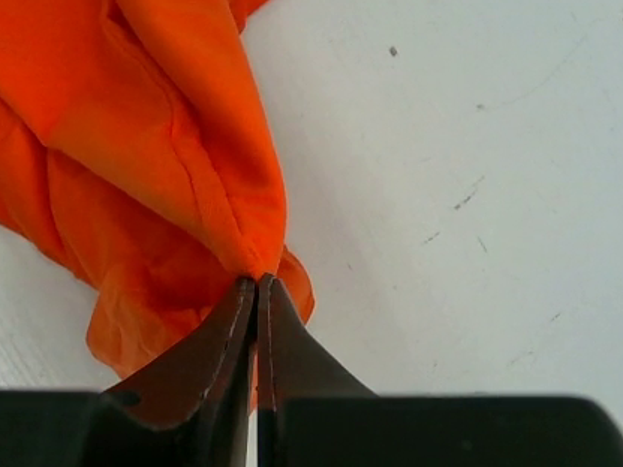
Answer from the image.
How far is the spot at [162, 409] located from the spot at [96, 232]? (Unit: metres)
0.213

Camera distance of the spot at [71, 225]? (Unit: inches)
10.8

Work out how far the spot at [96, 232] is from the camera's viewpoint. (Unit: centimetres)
26.5

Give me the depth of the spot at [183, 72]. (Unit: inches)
8.3

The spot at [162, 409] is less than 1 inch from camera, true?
no

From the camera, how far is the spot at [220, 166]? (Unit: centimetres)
20.1

